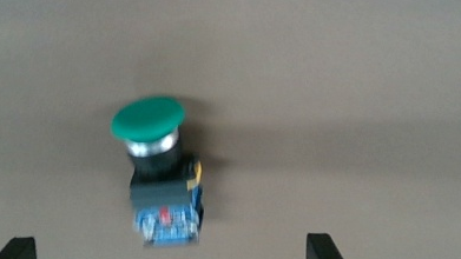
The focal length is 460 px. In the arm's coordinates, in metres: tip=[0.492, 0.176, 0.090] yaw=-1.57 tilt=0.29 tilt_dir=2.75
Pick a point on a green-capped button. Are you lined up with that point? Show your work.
Green-capped button: pixel (145, 120)
Spot straight below the gripper: (203, 125)
Error right in the image: about -0.027 m
Error up in the image: about 0.012 m
Image right, in the arm's axes = (cos(yaw), sin(yaw)) = (cos(-1.57), sin(-1.57)) = (0.001, -1.000)
Image up, in the arm's axes = (-sin(yaw), cos(yaw)) = (1.000, 0.001)
Move = error right * image right + error up * image up = -0.027 * (0.001, -1.000) + 0.012 * (1.000, 0.001) = (0.012, 0.027) m
Target = tip + move = (0.492, 0.176) + (0.012, 0.027) = (0.504, 0.203) m
Distance to move = sqrt(0.012^2 + 0.027^2) = 0.030 m
Lined up (within 0.02 m)? 0.030 >= 0.02, so no
